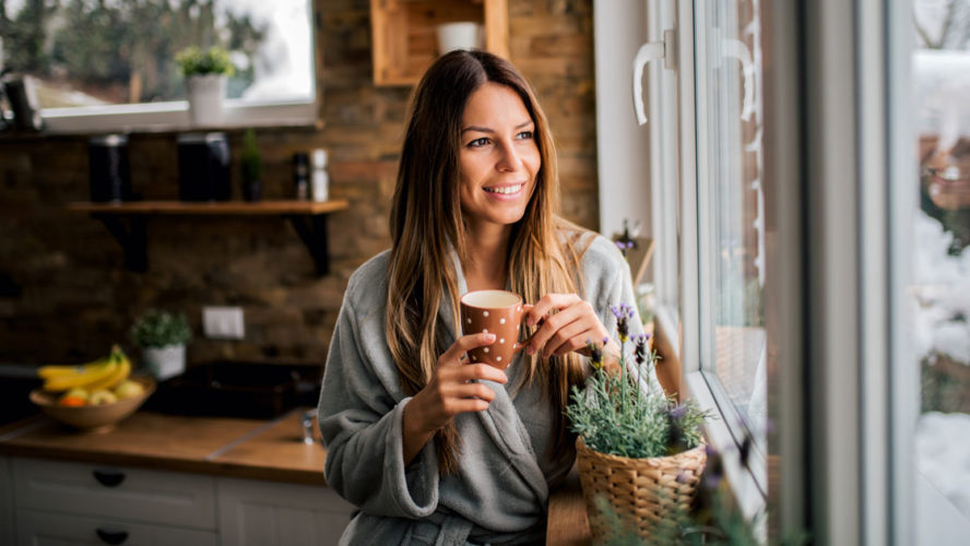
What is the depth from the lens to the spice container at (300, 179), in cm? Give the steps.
Opposite edges: (300, 151), (303, 200)
Actual span across the view ≈ 15.9 cm
Span in pixels = √((303 − 300)² + (200 − 151)²) = 49 px
Focal length ≈ 810 px
Distance = focal length × actual span / span in pixels = 810 × 15.9 / 49 = 262.8 cm
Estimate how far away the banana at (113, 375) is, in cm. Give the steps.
Opposite edges: (119, 348), (89, 391)
Actual span across the view ≈ 16.4 cm
Span in pixels = √((119 − 89)² + (391 − 348)²) = 52 px
Distance = focal length × actual span / span in pixels = 810 × 16.4 / 52 = 255.5 cm
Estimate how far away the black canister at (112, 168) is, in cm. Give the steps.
Opposite edges: (108, 134), (111, 202)
Actual span across the view ≈ 23.3 cm
Span in pixels = √((111 − 108)² + (202 − 134)²) = 68 px
Distance = focal length × actual span / span in pixels = 810 × 23.3 / 68 = 277.5 cm
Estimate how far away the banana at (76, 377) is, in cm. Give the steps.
Opposite edges: (43, 388), (118, 364)
Actual span across the view ≈ 24.5 cm
Span in pixels = √((118 − 43)² + (388 − 364)²) = 79 px
Distance = focal length × actual span / span in pixels = 810 × 24.5 / 79 = 251.2 cm
